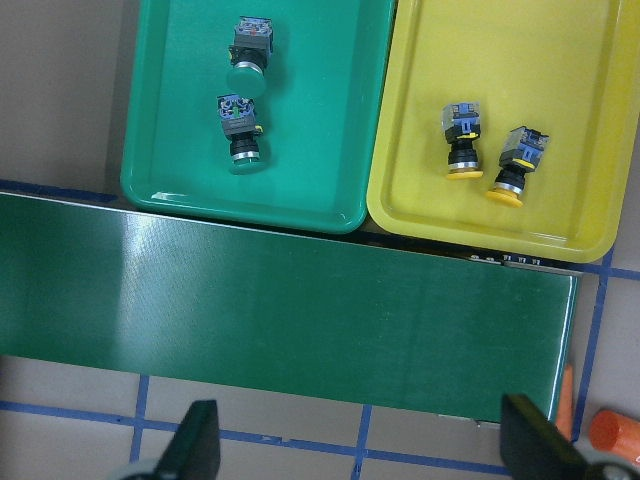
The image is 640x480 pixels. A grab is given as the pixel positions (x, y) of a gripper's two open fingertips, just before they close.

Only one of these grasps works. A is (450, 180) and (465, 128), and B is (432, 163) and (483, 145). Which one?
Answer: B

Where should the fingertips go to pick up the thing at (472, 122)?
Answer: [[433, 144], [481, 142]]

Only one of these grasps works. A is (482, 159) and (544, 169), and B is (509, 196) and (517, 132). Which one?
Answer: A

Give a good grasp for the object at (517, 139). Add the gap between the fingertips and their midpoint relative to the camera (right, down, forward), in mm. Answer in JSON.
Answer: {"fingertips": [[488, 158], [532, 176]], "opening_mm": 51, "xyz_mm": [201, -77, 496]}

